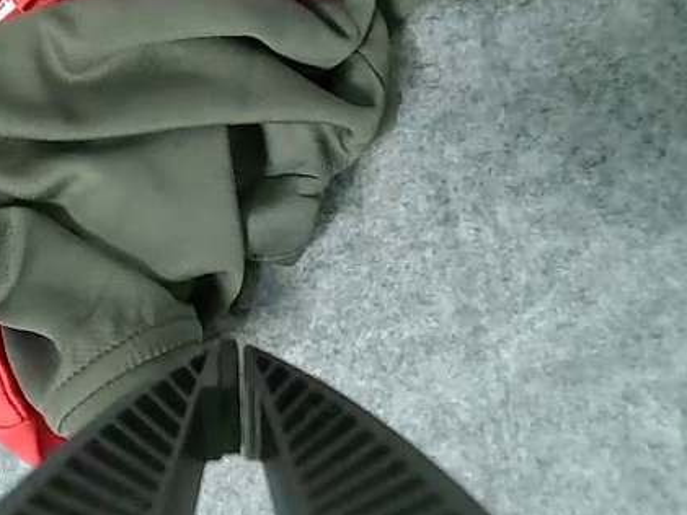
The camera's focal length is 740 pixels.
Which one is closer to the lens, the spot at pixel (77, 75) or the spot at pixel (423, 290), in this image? The spot at pixel (77, 75)
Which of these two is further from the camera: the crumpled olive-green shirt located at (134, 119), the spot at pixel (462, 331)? The spot at pixel (462, 331)
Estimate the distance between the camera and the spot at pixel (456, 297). 23.4 centimetres
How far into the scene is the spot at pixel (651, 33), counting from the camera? 21.4 centimetres
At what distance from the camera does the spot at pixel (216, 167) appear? 20.3 centimetres
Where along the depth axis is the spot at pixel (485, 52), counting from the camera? 22.7 centimetres
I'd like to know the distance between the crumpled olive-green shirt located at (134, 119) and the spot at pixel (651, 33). 14.7 centimetres
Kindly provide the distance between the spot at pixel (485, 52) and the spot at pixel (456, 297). 7.5 centimetres
